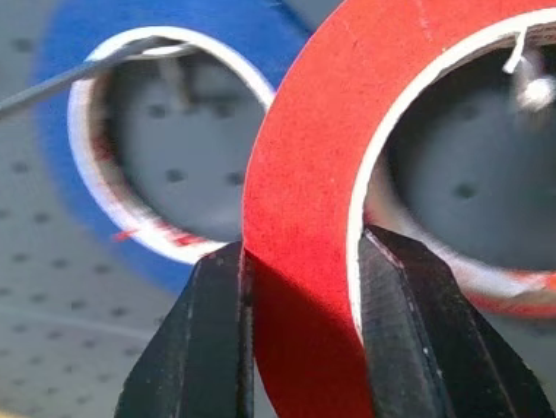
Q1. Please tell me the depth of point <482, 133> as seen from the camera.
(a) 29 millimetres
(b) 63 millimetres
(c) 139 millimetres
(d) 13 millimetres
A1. c

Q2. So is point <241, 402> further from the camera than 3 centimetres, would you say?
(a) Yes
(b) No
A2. a

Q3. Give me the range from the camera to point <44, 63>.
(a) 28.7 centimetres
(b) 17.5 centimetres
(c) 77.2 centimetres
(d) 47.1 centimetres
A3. b

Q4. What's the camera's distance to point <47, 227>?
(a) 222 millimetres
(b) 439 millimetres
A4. a

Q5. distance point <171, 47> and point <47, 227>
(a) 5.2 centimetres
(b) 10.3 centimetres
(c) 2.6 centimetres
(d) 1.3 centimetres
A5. b

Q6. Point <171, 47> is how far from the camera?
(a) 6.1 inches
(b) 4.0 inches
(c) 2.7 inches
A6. a

